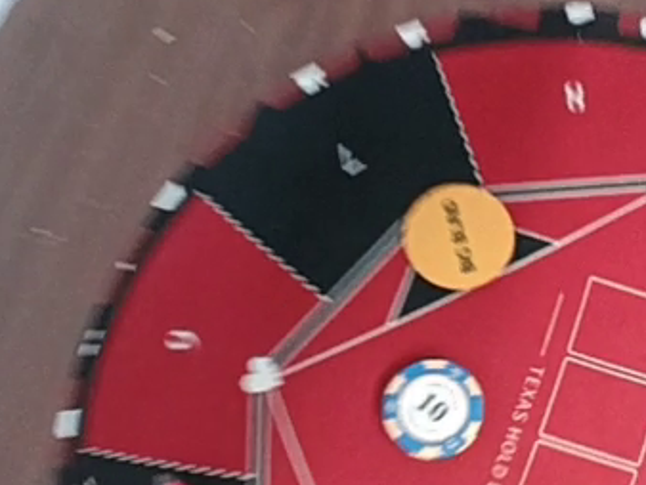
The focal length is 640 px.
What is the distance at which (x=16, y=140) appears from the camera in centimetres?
37.4

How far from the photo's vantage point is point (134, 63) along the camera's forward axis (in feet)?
1.211

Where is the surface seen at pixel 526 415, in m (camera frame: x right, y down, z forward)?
(0.084, 0.073, 0.254)

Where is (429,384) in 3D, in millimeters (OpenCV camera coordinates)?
(43, 59, 259)

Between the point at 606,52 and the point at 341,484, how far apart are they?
246mm

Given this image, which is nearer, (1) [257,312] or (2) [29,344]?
(1) [257,312]

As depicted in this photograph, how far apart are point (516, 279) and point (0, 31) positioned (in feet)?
1.281

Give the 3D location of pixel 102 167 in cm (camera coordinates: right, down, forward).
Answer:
(-12.5, -4.1, 34.9)

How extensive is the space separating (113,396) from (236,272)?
87mm

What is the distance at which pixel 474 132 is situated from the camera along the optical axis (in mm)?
301

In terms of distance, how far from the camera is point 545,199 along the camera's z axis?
11.08 inches

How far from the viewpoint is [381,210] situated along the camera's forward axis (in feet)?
0.980

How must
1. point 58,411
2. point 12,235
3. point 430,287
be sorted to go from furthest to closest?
point 12,235, point 58,411, point 430,287

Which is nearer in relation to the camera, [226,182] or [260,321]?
[260,321]

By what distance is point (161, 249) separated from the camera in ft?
1.049

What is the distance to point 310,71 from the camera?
1.104 ft

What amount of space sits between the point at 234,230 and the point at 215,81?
0.093 metres

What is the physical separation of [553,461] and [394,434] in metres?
0.067

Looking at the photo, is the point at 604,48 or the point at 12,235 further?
the point at 12,235

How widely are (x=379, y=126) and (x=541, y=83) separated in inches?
3.34

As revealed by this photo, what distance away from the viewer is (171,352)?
300 millimetres

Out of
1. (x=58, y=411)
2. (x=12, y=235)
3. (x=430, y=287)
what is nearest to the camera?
(x=430, y=287)

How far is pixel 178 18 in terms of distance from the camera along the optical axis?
373mm
